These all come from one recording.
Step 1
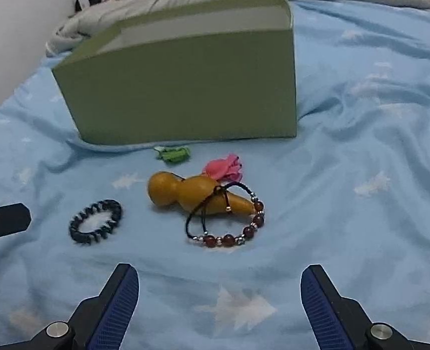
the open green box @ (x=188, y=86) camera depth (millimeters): 271
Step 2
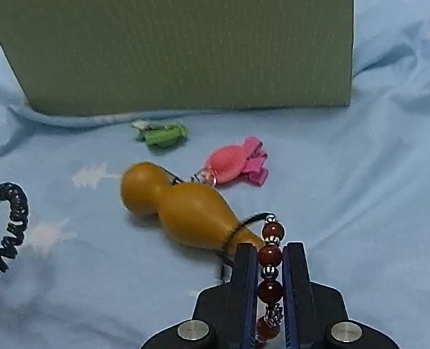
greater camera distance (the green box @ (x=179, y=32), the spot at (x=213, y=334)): green box @ (x=179, y=32)
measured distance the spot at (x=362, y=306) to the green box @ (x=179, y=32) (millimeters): 173
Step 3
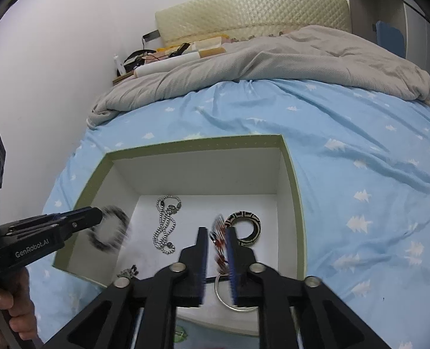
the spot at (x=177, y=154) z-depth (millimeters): 218
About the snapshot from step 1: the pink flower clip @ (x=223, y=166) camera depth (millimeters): 255
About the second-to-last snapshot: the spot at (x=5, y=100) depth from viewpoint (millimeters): 330
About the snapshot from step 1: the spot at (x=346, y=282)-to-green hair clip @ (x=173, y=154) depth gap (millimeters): 120
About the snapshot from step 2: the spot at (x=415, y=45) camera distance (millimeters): 246
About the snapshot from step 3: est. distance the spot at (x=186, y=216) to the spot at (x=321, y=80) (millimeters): 563
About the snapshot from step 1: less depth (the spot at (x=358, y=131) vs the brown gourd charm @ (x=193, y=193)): brown gourd charm @ (x=193, y=193)
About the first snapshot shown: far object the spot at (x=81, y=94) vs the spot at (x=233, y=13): spot at (x=233, y=13)
